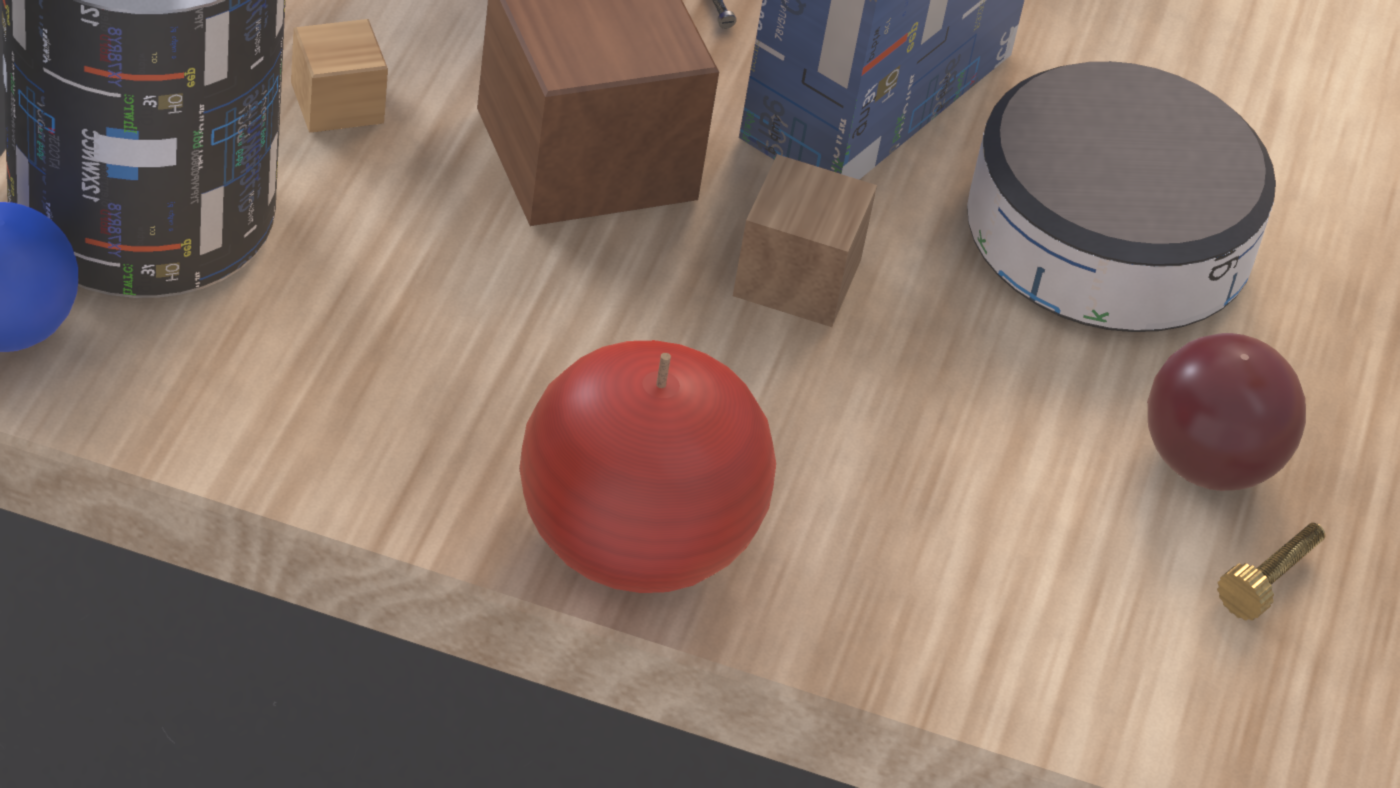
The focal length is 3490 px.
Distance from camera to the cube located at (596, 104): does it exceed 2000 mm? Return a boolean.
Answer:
false
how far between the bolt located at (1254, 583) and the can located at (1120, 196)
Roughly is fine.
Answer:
128 mm
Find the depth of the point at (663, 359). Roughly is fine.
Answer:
867 mm
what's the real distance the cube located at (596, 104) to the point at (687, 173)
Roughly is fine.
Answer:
45 mm
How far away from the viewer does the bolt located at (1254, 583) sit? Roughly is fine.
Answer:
916 mm
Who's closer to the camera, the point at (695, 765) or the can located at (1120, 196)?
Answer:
the can located at (1120, 196)
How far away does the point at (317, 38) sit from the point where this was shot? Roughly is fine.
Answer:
1007 mm
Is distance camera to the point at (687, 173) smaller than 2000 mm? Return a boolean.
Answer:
true
